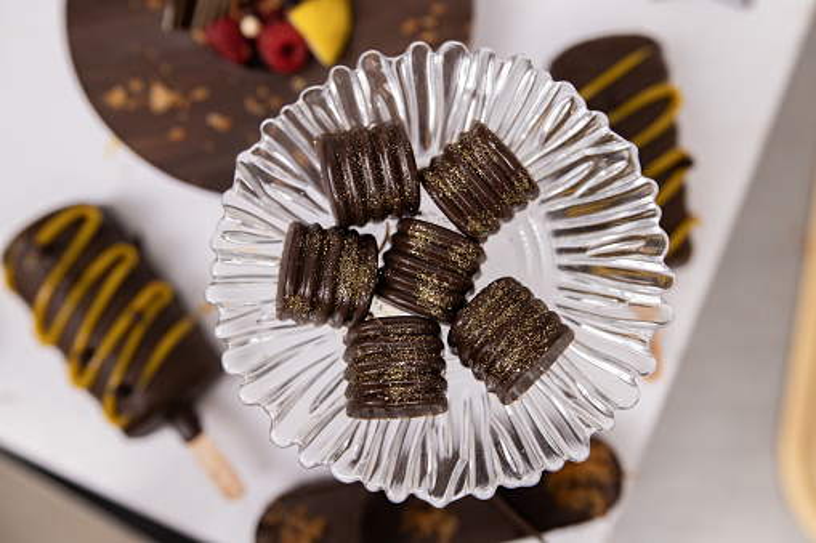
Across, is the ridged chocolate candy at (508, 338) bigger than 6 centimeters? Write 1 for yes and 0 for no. 0
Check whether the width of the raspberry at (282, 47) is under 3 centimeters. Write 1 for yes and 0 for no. 1
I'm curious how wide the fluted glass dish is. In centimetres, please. roughly 14.1 centimeters
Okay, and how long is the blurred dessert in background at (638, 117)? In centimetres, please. roughly 8.7 centimeters
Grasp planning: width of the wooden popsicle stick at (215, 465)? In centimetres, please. roughly 0.9 centimeters
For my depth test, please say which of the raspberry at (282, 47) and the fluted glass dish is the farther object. the raspberry
